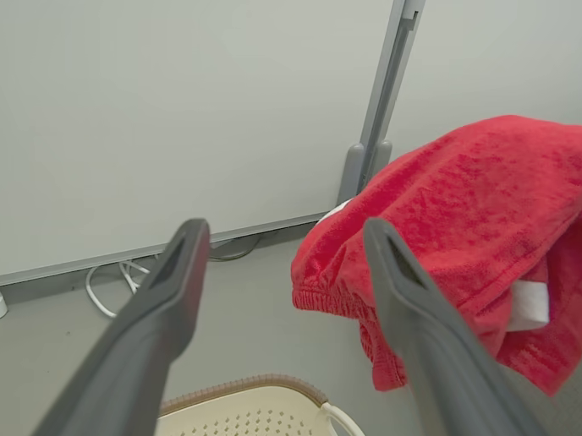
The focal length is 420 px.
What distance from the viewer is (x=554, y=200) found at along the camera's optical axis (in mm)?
155

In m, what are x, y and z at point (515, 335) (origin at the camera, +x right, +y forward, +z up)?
(0.108, 0.196, -0.057)

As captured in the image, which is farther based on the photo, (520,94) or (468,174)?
(520,94)

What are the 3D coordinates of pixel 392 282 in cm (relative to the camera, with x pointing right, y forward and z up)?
(1.8, 7.5, -1.2)

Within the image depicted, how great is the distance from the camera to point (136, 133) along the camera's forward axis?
24.37 inches

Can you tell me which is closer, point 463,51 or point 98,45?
point 98,45

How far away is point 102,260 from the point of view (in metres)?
0.711

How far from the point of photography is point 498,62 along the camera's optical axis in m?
0.891

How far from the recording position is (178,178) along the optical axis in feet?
2.282

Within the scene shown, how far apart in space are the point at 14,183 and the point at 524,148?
0.634 meters

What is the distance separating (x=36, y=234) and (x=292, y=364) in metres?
0.447

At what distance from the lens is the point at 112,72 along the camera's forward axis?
0.555 m

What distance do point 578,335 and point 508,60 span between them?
904 mm

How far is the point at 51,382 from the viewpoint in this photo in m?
0.593

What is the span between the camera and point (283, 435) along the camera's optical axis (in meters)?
0.492

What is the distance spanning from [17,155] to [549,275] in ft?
2.057

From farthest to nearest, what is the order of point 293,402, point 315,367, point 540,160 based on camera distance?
1. point 315,367
2. point 293,402
3. point 540,160

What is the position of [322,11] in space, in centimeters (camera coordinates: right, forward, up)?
(5.1, 64.7, 33.3)

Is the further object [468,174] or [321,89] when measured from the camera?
[321,89]

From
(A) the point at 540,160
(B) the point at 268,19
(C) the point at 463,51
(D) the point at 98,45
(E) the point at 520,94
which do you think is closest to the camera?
(A) the point at 540,160

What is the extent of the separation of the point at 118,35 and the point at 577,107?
1214mm

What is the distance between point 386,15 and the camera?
2.317 ft

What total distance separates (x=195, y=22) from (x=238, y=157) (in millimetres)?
235
